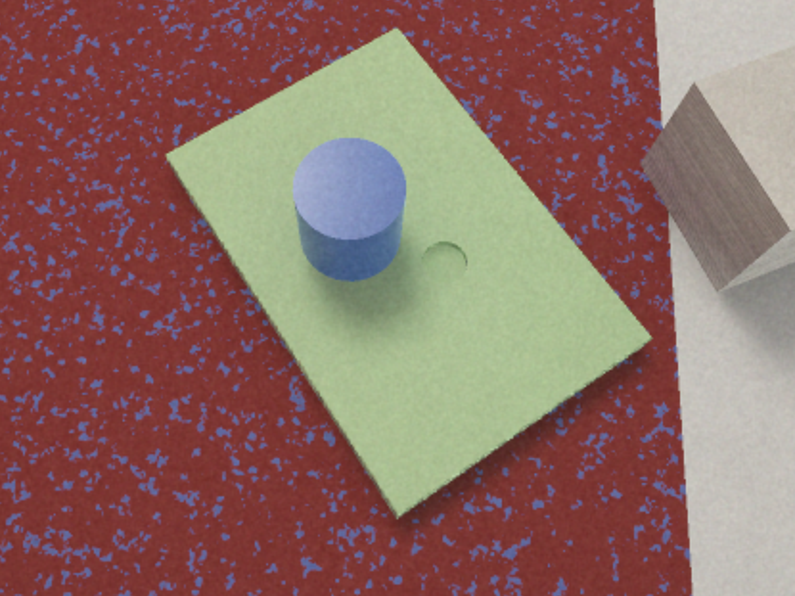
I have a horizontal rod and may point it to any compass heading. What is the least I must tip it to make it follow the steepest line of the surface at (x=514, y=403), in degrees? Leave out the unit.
0
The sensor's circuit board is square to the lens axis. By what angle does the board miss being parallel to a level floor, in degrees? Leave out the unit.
19
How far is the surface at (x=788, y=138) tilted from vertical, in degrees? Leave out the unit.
90
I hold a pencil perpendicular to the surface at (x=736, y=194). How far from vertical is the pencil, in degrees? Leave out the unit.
90
